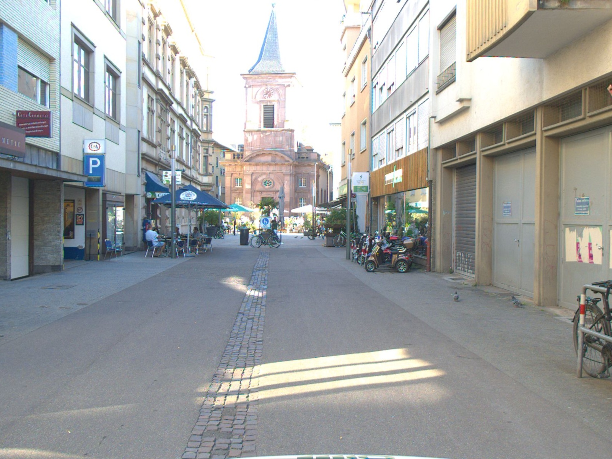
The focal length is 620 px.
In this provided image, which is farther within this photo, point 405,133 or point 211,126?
point 211,126

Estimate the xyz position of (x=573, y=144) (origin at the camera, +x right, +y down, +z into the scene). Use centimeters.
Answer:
(494, -150, 1132)

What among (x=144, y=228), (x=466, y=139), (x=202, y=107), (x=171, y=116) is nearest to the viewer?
(x=466, y=139)

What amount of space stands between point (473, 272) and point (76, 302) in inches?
421

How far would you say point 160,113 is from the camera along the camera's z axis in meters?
34.8

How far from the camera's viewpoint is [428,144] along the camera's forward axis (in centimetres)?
1964

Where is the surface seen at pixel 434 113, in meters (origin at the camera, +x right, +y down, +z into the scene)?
(3.78, -3.26, 18.15)

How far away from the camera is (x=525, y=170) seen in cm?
1355

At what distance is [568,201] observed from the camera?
37.8 feet

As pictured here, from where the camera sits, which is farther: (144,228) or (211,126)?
(211,126)

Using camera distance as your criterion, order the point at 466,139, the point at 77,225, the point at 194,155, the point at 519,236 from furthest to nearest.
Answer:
1. the point at 194,155
2. the point at 77,225
3. the point at 466,139
4. the point at 519,236

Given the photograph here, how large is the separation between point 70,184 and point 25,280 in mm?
4178

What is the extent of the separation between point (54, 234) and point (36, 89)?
3998 millimetres

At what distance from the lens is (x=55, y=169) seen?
18.1 m

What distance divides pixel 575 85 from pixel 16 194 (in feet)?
46.9

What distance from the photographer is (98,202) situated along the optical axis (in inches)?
906

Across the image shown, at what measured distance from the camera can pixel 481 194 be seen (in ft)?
50.3

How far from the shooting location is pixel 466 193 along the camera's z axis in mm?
17911

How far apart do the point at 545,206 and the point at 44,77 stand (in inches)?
539

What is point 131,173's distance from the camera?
2733cm

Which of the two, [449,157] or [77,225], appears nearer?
[449,157]

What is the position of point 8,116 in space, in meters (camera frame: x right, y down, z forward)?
(-7.03, -2.55, 14.66)

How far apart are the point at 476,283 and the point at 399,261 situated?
444 cm
